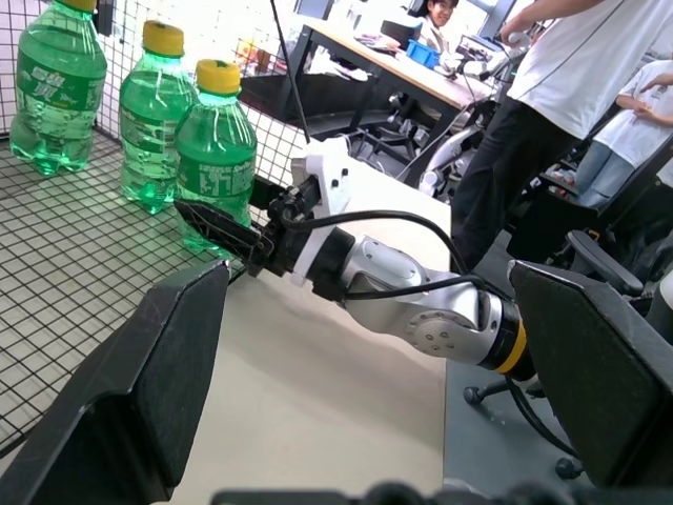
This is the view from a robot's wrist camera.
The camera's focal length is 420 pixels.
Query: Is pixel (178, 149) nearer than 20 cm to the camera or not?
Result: No.
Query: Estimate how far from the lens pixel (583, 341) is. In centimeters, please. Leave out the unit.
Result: 7.4
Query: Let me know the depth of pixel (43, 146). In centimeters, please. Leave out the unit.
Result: 35.4
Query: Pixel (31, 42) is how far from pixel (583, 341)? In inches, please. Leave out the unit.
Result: 16.0
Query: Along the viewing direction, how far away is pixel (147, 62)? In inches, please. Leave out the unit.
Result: 12.3
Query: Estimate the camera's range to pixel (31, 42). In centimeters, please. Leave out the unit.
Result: 31.4
